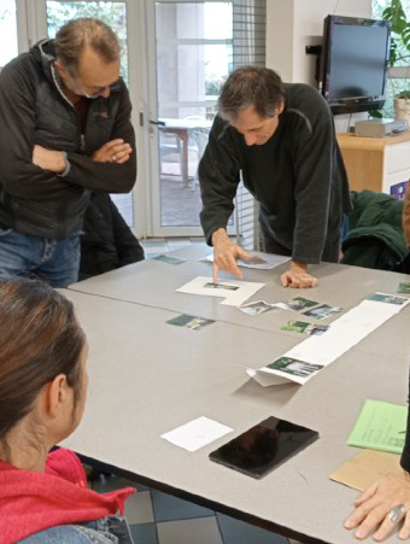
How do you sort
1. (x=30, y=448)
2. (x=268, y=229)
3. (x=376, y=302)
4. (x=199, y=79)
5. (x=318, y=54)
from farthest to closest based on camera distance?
1. (x=199, y=79)
2. (x=318, y=54)
3. (x=268, y=229)
4. (x=376, y=302)
5. (x=30, y=448)

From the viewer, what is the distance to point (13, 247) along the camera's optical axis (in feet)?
8.35

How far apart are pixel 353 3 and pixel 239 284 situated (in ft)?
12.3

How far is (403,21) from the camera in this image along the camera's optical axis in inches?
232

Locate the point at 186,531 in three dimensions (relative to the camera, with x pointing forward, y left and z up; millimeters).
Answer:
(2524, 58, -844)

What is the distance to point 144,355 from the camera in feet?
6.71

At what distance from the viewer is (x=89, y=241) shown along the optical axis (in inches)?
120

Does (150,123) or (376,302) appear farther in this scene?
(150,123)

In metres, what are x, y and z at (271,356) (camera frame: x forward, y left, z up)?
(2.01, -0.18, -0.22)

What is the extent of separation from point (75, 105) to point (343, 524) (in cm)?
169

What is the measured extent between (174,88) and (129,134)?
3758 mm

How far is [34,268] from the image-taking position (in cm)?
263

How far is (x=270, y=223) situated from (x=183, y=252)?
15.9 inches

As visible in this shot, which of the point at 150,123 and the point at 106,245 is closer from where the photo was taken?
the point at 106,245

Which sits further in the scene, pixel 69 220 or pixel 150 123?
pixel 150 123

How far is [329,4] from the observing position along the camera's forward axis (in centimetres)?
530

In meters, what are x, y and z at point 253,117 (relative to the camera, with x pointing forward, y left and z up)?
(2.47, -0.16, 0.51)

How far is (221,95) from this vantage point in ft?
8.26

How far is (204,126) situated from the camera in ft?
20.8

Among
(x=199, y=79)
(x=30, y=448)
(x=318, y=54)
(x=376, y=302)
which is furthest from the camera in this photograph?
(x=199, y=79)

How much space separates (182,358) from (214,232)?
34.2 inches

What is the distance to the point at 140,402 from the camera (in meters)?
1.77

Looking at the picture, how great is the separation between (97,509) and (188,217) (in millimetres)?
5666
